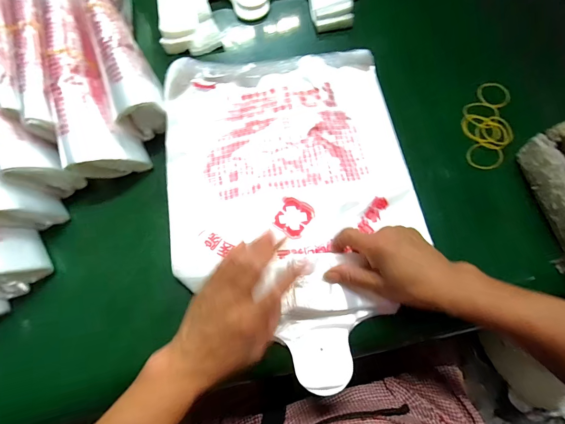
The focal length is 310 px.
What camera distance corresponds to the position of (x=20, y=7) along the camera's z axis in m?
0.40

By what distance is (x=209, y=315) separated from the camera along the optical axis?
276 mm

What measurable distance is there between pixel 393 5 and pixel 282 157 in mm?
730

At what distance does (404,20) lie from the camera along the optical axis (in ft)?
2.71

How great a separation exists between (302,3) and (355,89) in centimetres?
19.9

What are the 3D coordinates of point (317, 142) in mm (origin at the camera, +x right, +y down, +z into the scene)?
(46, -91, 403)

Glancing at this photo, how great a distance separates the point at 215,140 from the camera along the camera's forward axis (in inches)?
16.02

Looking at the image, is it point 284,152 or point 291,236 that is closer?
point 291,236

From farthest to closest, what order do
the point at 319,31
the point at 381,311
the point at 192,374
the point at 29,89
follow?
1. the point at 319,31
2. the point at 29,89
3. the point at 381,311
4. the point at 192,374

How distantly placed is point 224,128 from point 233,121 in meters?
0.02

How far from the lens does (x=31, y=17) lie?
1.295 ft

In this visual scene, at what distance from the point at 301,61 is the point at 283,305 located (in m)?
0.33

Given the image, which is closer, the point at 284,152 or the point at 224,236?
the point at 224,236

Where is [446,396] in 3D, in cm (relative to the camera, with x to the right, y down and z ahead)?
(21.9, 24.5, 40.9)

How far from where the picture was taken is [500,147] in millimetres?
402

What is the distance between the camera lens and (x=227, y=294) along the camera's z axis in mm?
277

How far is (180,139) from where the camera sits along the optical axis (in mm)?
399

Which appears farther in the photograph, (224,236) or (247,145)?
(247,145)

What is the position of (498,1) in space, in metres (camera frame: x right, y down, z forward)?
(0.402, -0.392, 0.571)

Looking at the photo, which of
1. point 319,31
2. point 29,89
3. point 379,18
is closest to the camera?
point 29,89

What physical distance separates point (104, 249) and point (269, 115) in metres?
0.28

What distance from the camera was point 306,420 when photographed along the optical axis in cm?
38.4

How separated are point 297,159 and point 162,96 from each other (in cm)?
19.5
